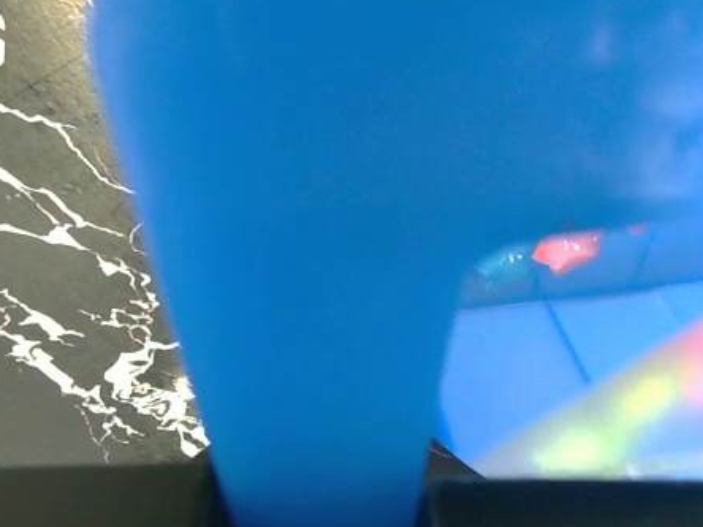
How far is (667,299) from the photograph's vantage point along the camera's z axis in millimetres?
197

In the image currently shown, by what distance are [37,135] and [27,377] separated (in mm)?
110

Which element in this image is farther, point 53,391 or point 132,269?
point 53,391

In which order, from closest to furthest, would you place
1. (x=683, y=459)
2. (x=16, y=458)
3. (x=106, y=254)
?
(x=683, y=459)
(x=106, y=254)
(x=16, y=458)

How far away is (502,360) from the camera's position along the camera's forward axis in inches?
7.11

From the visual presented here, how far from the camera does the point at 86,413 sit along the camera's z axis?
27.0cm

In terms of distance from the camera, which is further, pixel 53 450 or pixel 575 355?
pixel 53 450

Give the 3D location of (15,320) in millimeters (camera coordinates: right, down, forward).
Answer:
(-126, 21, 229)

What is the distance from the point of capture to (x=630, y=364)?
18.0cm

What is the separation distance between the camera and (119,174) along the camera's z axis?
20.4cm

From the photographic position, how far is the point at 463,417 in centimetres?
16.7

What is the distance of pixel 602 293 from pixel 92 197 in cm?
17.0

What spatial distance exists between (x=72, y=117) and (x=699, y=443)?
20.2 cm

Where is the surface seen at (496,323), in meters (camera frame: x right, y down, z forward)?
(0.044, 0.019, 0.189)

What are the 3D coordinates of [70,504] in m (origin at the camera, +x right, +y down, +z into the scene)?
(-0.016, 0.013, 0.034)

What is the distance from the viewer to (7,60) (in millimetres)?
174

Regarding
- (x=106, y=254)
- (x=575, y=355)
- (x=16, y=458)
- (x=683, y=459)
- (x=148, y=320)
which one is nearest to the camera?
(x=683, y=459)

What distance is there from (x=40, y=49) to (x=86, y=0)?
0.064 ft

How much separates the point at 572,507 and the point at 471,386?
145 mm

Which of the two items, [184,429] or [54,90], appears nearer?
[54,90]

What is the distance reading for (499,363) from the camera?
0.589 ft

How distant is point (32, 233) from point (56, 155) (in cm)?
3.2

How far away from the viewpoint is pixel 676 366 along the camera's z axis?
179mm
